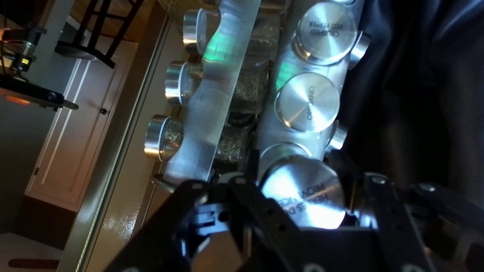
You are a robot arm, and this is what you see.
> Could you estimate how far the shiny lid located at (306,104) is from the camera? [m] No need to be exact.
0.19 m
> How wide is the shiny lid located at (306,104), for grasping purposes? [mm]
41 mm
